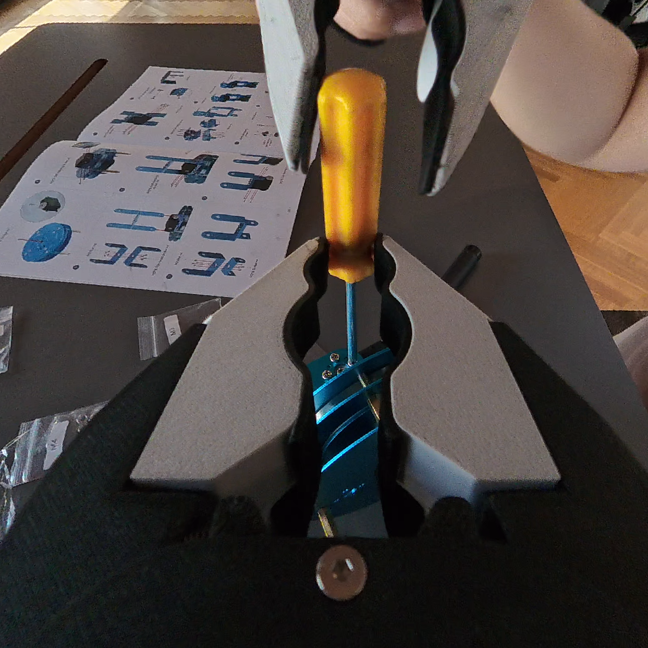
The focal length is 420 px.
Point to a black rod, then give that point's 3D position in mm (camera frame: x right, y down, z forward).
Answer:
[463, 261], at (121, -55, 346)

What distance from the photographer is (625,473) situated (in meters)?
0.06

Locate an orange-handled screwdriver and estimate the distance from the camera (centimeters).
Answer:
[350,158], 10.0 centimeters

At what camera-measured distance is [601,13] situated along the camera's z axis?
2.16 m

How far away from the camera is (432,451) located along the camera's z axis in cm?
6.9

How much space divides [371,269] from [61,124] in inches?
22.25

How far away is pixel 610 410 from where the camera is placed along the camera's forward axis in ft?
0.93

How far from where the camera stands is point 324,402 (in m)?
0.19

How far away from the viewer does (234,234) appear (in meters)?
0.40

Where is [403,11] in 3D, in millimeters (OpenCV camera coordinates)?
(32, -127, 154)

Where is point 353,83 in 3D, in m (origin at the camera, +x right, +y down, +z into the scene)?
(0.007, -0.055, 0.089)

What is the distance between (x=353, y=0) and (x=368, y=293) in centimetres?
22.4

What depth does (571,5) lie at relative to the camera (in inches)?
9.50

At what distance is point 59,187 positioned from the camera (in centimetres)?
43.2
